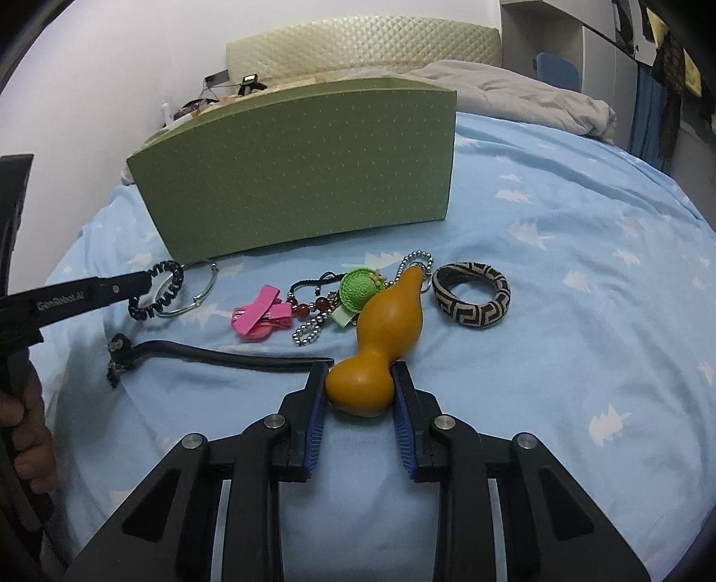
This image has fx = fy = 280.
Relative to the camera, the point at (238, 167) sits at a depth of 156 mm.
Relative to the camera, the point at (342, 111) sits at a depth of 141 mm.
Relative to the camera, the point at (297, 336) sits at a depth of 143 mm.
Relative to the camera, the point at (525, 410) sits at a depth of 100 mm.
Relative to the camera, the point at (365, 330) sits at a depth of 114 mm.
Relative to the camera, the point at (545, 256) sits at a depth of 168 mm.
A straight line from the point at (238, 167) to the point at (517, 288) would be 197 mm long.
